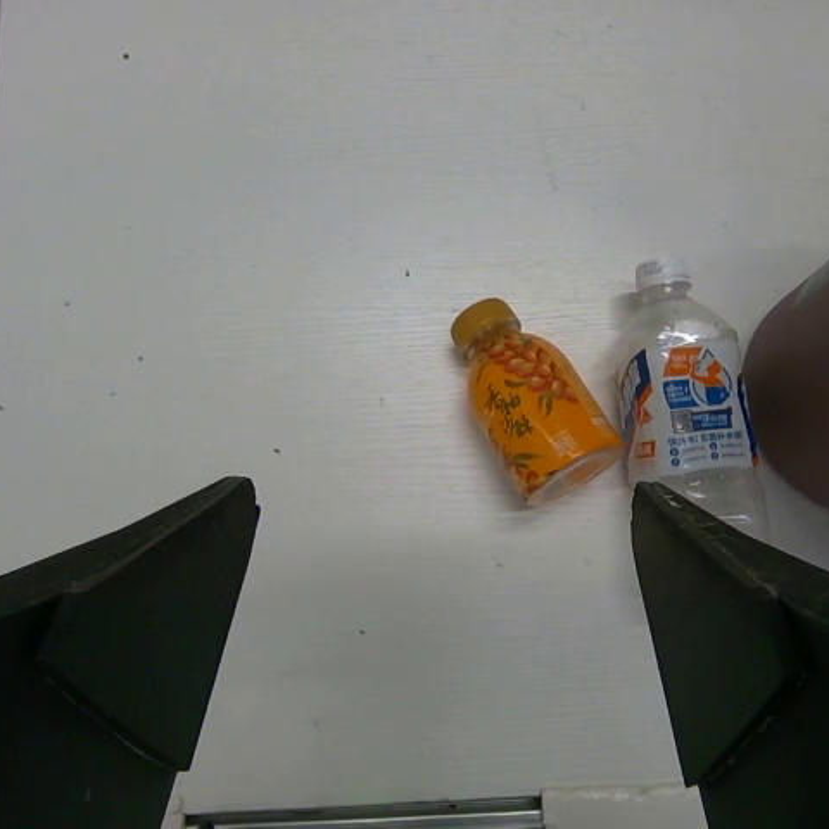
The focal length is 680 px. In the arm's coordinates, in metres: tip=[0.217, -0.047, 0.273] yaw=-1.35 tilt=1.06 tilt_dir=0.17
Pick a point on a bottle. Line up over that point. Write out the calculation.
Bottle: at (548, 427)
Where the gripper would land: (426, 525)
Gap right in the image ≈ 0.062 m
Gap up in the image ≈ 0.049 m
Image right, in the arm's axes = (cos(yaw), sin(yaw)) = (cos(-1.35), sin(-1.35)) = (0.219, -0.976)
Image up, in the arm's axes = (-sin(yaw), cos(yaw)) = (0.976, 0.219)
Move = gap right × image right + gap up × image up = 0.062 × (0.219, -0.976) + 0.049 × (0.976, 0.219) = (0.061, -0.050) m
Goal = tip + move = (0.217, -0.047) + (0.061, -0.050) = (0.278, -0.097) m
Length of the move = √(0.061² + (-0.050)²) = 0.079 m
Lined up before moving (within 0.02 m)? 0.079 ≥ 0.02, so no
